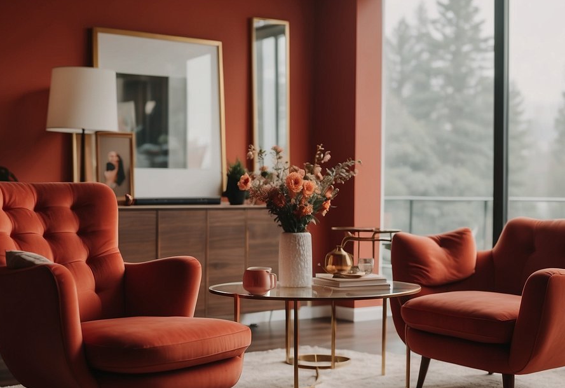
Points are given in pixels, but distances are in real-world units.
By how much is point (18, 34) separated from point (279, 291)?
9.22 feet

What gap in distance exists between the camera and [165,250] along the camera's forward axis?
513cm

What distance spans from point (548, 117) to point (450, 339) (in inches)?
370

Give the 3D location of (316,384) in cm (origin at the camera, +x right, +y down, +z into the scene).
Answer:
(15, 87, 372)

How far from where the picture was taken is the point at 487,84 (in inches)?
533

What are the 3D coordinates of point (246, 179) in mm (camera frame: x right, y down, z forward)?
(-148, -62, 3409)

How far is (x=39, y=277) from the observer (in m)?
2.76

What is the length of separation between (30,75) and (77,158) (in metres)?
0.58

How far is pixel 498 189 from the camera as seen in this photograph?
5.59 meters

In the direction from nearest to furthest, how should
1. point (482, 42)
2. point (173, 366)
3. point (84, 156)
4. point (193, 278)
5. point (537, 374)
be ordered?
point (173, 366) < point (193, 278) < point (537, 374) < point (84, 156) < point (482, 42)

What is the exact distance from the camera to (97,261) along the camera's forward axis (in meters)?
3.41

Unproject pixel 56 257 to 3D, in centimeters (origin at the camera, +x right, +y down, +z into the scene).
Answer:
(-91, 26, 332)

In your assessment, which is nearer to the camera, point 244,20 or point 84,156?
point 84,156

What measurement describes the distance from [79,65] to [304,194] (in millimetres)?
2562

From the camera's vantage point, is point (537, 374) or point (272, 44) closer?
point (537, 374)

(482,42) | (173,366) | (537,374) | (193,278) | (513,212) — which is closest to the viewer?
(173,366)

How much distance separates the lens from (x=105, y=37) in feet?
17.8

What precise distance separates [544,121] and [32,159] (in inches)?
353

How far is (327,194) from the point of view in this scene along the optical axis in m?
3.53

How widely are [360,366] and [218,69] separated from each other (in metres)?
2.61

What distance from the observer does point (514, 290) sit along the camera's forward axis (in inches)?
158

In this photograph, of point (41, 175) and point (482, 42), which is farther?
point (482, 42)

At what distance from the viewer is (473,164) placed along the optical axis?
14.3m
